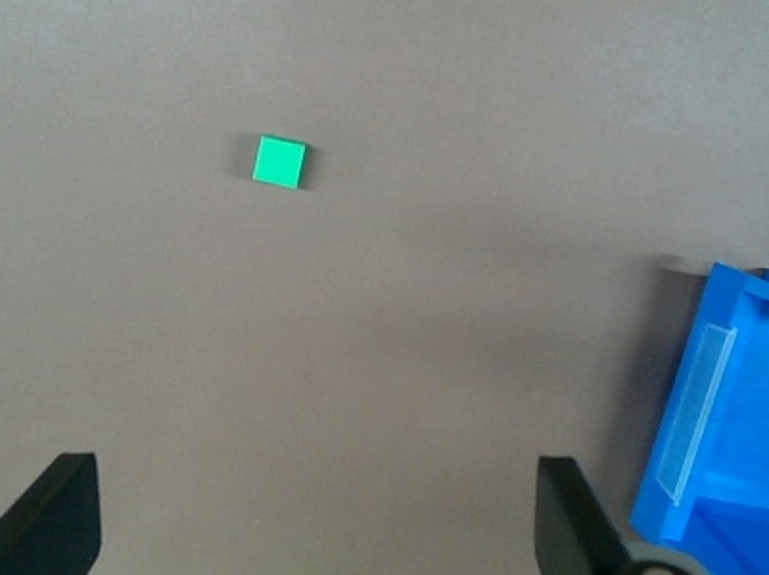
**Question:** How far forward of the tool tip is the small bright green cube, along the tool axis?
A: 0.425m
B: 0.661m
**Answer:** A

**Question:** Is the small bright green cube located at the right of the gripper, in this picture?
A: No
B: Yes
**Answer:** A

